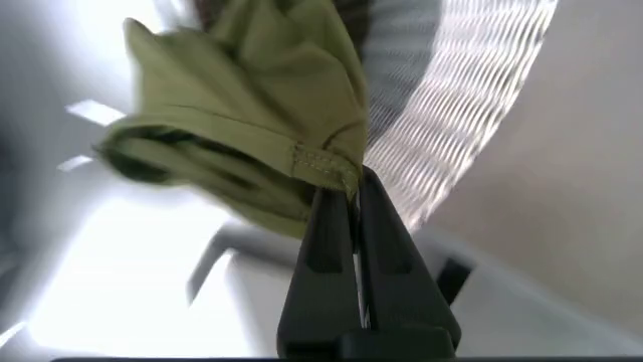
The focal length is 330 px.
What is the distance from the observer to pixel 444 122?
0.382 meters

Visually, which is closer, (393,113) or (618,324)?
(393,113)

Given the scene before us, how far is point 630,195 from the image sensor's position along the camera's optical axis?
657mm

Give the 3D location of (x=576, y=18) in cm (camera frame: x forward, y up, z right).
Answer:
(82.1, 41.8, 65.9)

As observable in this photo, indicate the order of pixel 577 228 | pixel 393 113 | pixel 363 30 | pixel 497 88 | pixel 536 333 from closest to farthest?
pixel 497 88, pixel 393 113, pixel 363 30, pixel 577 228, pixel 536 333

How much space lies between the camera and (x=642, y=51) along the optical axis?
70.6cm

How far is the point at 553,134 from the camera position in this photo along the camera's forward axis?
0.789 metres

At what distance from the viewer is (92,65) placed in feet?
1.772

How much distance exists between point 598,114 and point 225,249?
91.0 centimetres

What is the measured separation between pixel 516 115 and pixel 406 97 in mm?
580

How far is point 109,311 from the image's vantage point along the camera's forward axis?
0.688 meters

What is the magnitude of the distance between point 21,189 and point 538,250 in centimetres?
105.1

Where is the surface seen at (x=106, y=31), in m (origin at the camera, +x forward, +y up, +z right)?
(0.534, 0.249, -0.352)

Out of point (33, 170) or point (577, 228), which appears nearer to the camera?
point (33, 170)

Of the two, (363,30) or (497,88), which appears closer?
(497,88)

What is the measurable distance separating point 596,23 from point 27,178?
126.1 cm

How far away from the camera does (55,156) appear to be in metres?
0.559

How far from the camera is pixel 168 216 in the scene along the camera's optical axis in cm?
68.0

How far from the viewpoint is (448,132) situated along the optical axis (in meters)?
0.373

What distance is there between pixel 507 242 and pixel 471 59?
59.6 centimetres

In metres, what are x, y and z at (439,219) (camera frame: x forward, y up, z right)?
(0.941, -0.110, 0.349)

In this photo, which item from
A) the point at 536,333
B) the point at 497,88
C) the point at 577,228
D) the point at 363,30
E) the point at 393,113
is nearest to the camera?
the point at 497,88

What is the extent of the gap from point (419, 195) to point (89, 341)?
759 mm
